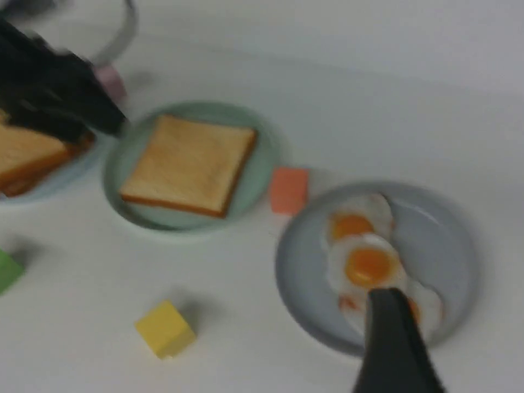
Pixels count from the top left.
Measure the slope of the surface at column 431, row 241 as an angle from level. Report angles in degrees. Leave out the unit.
4
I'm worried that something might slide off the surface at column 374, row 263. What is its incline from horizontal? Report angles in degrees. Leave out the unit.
6
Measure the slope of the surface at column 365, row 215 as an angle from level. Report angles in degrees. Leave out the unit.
6
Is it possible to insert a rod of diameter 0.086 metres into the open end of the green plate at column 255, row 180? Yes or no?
Yes.
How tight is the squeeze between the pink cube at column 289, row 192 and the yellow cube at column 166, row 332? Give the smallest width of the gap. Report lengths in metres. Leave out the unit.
0.140
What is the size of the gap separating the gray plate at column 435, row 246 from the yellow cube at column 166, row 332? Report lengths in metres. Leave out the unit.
0.084
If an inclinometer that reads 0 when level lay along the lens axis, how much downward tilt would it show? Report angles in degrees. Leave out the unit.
54
